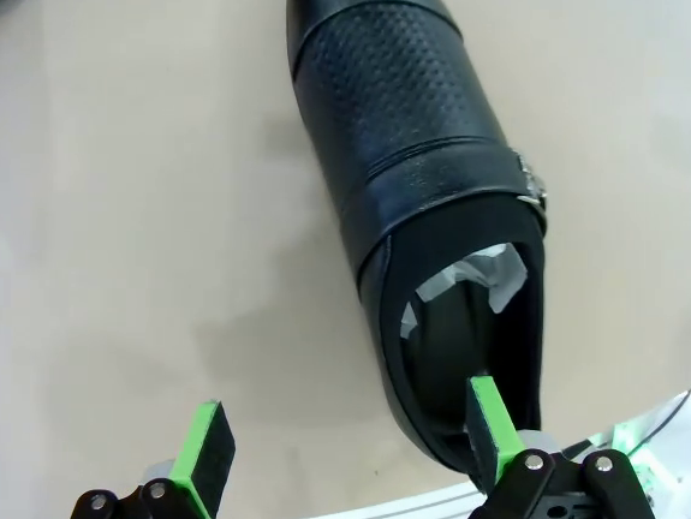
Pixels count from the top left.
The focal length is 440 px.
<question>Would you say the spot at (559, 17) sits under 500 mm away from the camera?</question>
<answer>yes</answer>
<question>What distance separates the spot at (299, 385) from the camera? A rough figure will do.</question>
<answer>~241 mm</answer>
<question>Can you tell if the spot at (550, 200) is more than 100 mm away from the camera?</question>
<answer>yes</answer>
